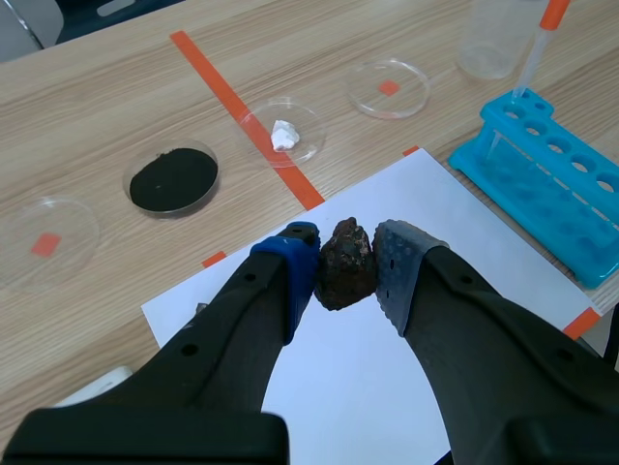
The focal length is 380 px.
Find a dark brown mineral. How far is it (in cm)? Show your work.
Position in the image: (346, 263)
Opposite edges: (345, 220), (345, 306)
Size in the image = 306 - 220 = 86 px
Real size ≈ 3.0 cm
Distance from the camera = focal length · real size / size in the image = 380 · 3.0 / 86 = 13.3 cm
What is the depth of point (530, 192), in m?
0.330
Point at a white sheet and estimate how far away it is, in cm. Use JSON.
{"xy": [349, 389], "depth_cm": 26.7}
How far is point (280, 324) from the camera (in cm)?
11.2
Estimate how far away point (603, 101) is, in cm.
41.4
